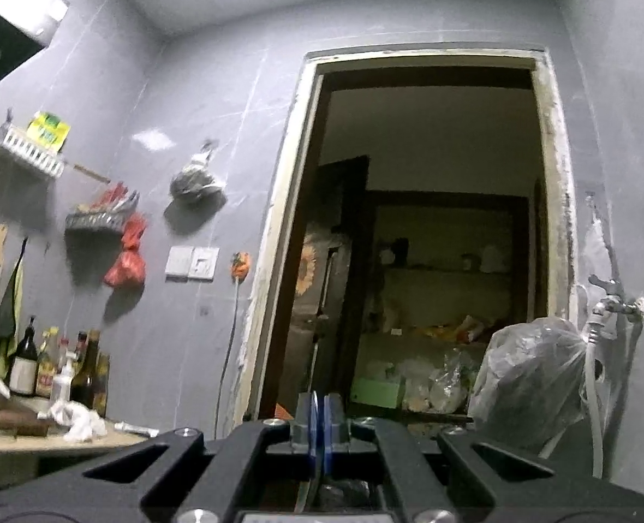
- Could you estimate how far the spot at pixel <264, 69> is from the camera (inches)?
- ~51 in
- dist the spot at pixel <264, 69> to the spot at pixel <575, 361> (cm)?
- ~127 cm
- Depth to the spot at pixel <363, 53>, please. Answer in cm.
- ~119 cm
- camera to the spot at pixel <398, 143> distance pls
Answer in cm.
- ~203 cm
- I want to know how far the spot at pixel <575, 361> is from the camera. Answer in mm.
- ~596 mm
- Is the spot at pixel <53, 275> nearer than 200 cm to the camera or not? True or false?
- true
